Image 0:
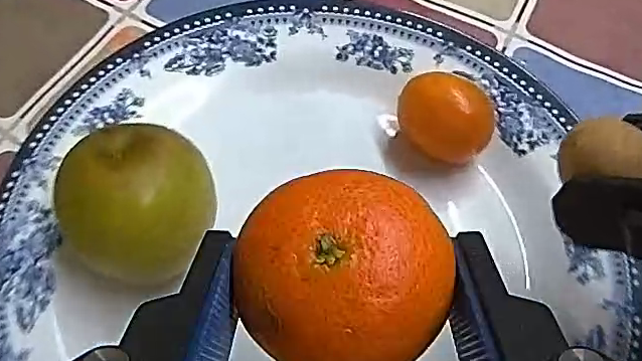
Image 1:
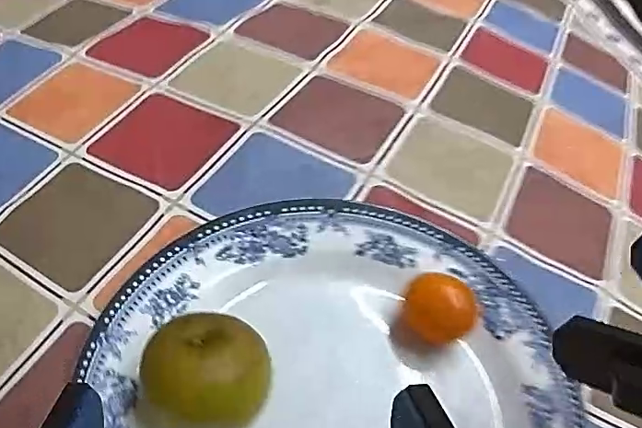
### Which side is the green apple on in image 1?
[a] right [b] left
b

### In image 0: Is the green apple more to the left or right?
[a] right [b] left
b

